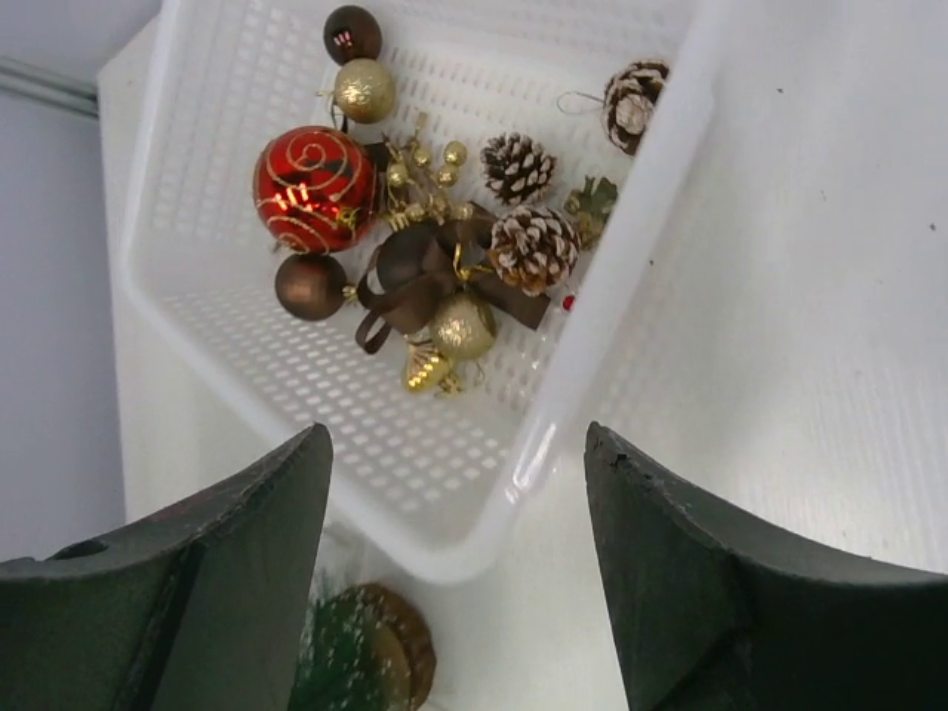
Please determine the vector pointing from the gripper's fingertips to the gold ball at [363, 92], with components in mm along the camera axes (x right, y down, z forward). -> (-63, -183, 203)
